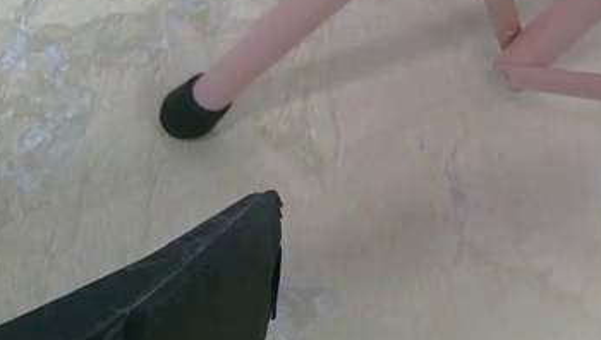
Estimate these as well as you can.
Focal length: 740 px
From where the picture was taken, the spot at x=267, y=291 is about 148 mm away.
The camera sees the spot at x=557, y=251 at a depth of 305 mm.
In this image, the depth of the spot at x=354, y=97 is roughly 312 mm.
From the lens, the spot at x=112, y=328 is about 93 mm away.
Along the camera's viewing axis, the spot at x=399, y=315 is 286 mm out.
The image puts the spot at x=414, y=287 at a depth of 290 mm.
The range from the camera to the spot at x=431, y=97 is 318 mm.
